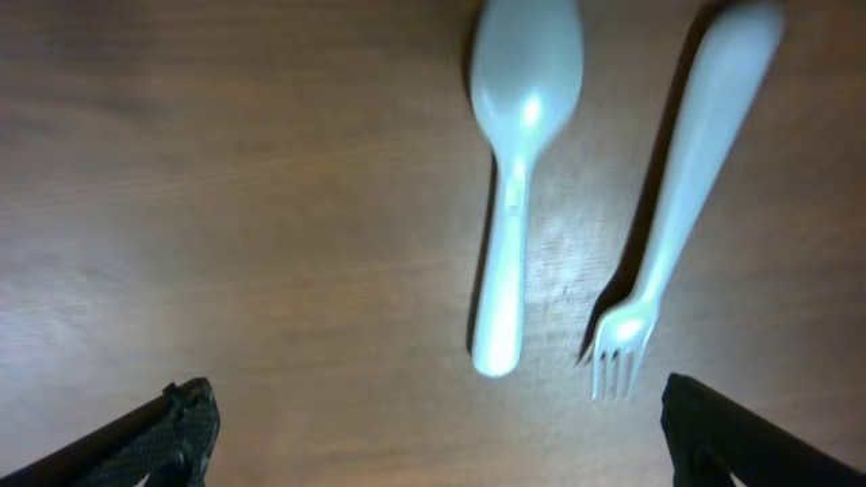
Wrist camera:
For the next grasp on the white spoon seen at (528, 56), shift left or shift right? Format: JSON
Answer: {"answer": "right"}
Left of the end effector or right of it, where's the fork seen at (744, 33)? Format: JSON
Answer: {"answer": "right"}
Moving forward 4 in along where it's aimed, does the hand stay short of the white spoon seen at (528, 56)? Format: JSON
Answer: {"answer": false}
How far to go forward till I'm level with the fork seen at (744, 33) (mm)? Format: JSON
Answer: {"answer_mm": 70}
